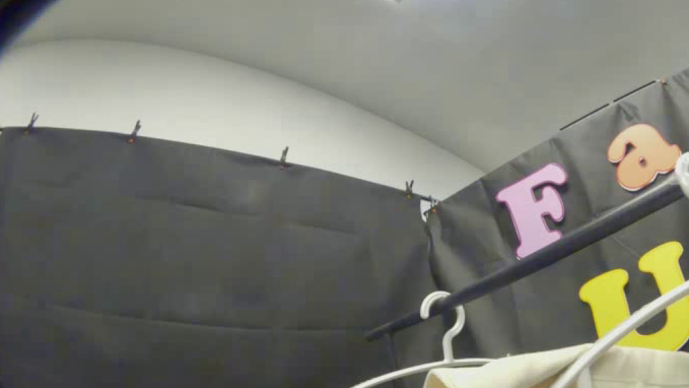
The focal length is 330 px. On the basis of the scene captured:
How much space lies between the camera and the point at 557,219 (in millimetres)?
878

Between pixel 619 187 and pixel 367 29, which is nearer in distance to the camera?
pixel 619 187

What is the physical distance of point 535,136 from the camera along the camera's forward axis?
2479mm

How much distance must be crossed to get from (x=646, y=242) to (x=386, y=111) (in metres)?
2.14

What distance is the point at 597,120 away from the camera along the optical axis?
2.890 ft

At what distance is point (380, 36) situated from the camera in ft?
6.39

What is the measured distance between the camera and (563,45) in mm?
1748

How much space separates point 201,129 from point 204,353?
118.4 cm

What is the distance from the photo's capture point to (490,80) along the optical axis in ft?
7.02

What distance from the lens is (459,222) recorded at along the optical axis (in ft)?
4.22

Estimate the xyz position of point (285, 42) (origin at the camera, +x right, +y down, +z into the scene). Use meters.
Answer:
(-0.448, -1.188, 1.987)

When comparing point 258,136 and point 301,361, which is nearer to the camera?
point 301,361

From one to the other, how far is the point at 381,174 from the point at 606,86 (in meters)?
2.09

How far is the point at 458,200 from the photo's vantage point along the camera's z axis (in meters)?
1.35

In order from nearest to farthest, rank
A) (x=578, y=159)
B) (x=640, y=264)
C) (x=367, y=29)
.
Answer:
(x=640, y=264) → (x=578, y=159) → (x=367, y=29)

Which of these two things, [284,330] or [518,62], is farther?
[518,62]

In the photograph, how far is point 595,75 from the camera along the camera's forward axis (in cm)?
187.0

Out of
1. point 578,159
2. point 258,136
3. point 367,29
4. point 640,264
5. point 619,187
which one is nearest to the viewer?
point 640,264

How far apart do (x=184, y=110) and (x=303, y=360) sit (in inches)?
57.65

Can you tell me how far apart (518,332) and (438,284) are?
434 millimetres

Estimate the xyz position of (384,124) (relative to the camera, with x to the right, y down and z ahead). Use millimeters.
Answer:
(268, -583, 2323)

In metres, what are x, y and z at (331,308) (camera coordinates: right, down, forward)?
(-0.050, 0.395, 0.946)

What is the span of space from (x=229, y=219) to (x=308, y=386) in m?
0.63
